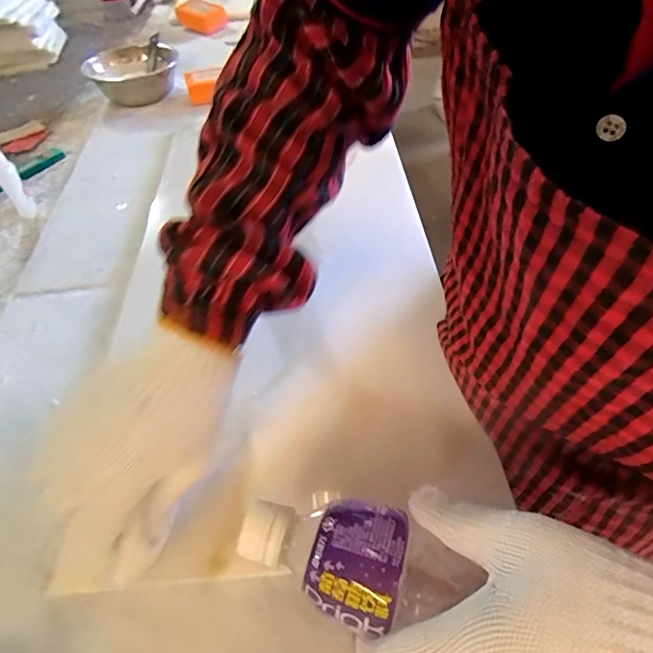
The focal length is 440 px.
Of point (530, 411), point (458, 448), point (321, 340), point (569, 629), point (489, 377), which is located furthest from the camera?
point (321, 340)

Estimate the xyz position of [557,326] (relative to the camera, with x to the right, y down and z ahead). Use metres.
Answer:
(0.089, 0.000, 0.169)

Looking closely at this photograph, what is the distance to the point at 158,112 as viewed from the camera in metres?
0.712

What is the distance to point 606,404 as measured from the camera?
175mm

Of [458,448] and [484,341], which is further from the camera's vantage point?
[458,448]

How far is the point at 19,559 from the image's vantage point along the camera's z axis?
0.946ft

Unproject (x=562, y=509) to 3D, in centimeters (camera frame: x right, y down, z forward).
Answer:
(16.4, 12.7, 30.3)

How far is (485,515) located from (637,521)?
157mm

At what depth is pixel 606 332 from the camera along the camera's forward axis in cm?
15.1

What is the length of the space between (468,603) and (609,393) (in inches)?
4.21

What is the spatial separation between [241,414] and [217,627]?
0.138m

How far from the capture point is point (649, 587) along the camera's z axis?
16.0 cm

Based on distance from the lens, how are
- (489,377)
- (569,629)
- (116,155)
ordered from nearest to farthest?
(569,629), (489,377), (116,155)

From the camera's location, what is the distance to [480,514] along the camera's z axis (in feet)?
0.688

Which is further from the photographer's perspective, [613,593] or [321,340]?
[321,340]

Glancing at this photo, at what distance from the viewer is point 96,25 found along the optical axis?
3.306ft

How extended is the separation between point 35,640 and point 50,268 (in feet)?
1.162

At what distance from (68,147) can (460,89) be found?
25.83 inches

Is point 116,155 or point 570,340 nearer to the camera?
point 570,340

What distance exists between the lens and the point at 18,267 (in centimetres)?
50.2

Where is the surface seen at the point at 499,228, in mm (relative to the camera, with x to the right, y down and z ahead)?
(71, -40, 183)

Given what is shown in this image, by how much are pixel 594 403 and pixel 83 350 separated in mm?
401

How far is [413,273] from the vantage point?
437mm
